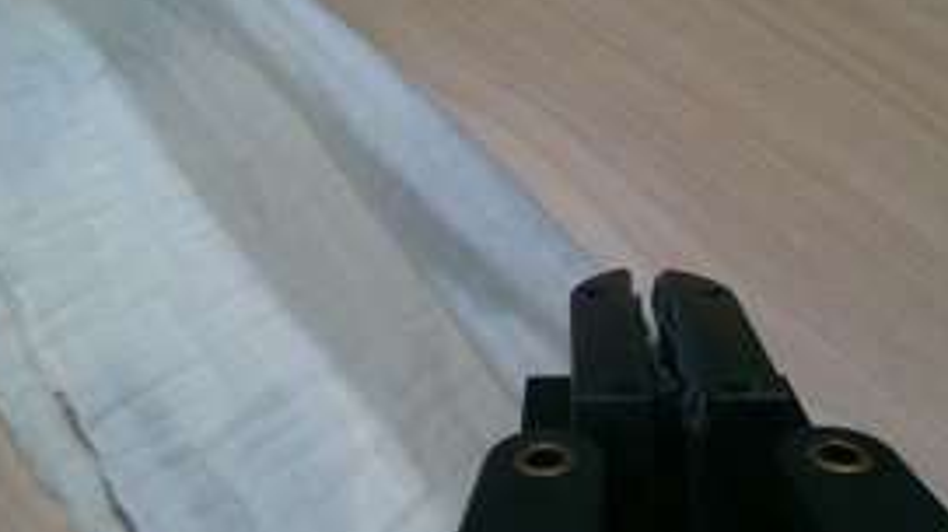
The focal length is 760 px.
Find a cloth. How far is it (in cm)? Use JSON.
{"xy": [260, 274], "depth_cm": 18.8}
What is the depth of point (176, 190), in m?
0.20
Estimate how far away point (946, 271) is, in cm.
18.6
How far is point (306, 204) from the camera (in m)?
0.20
